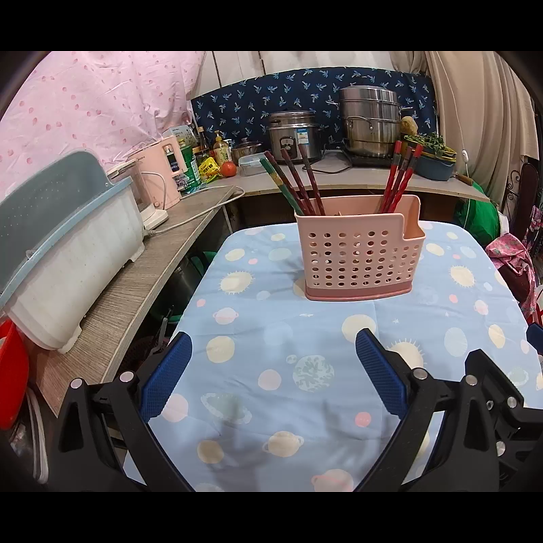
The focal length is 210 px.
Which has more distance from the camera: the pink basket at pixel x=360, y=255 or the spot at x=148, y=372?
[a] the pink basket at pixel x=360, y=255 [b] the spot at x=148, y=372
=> a
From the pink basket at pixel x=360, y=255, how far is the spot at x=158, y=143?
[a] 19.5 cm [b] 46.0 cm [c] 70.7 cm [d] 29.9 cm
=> c
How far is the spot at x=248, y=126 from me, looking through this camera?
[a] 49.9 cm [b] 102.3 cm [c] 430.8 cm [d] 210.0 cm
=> b
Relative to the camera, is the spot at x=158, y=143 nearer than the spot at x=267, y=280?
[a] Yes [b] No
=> b
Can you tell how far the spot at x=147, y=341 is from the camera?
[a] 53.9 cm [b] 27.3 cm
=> a
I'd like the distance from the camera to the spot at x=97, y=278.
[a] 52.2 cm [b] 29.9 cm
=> b
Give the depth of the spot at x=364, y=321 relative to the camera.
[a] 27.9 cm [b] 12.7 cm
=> a
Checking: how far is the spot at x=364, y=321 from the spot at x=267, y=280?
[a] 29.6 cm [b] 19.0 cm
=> b
